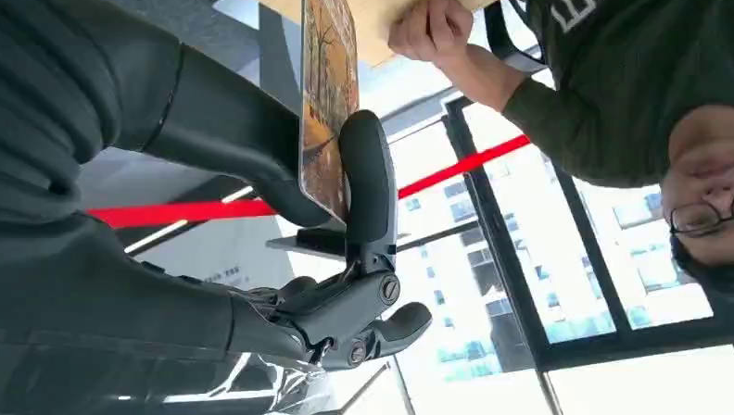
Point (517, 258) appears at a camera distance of 3.6 metres.
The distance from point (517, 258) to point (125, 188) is 3.3 metres.
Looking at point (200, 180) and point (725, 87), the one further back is point (200, 180).
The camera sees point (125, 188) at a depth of 3.1 metres.
